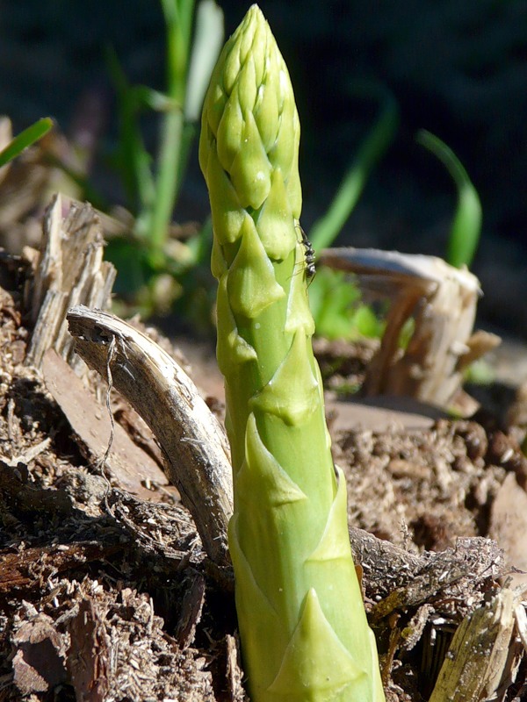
- The blurred green leaf at (358, 168): how wide?
- 4mm.
- Could you check which is nearer to the camera, the green grass blade at (131, 140) or the small black ant at (308, 255)?
- The small black ant.
- Looking at this photo, what's the depth of the splintered wood at (429, 316)?
- 174mm.
